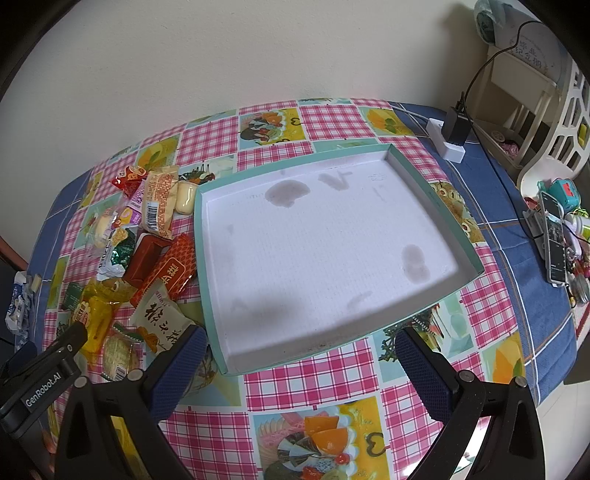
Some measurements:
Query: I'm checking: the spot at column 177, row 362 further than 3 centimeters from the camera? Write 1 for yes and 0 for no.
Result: 1
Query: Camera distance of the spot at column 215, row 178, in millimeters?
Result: 324 millimeters
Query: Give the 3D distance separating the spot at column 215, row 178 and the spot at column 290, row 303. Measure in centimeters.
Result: 23.4 centimeters
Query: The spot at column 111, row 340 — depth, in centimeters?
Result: 18.8 centimeters
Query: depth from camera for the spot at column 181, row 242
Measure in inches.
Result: 10.3 inches
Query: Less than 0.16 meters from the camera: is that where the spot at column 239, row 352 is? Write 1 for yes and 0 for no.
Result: 0
